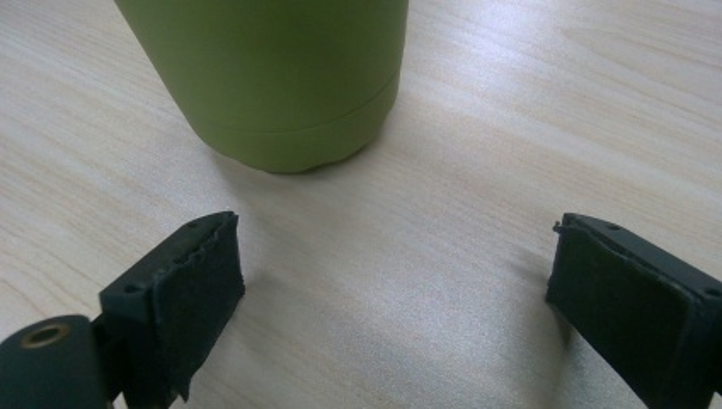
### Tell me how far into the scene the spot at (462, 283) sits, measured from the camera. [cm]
10.3 cm

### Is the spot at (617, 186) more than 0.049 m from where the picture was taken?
Yes

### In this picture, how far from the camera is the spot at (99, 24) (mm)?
153 mm

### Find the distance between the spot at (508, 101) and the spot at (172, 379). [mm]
130 mm

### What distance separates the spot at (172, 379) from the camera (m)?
0.060 m

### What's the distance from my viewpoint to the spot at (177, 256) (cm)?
6.4 cm

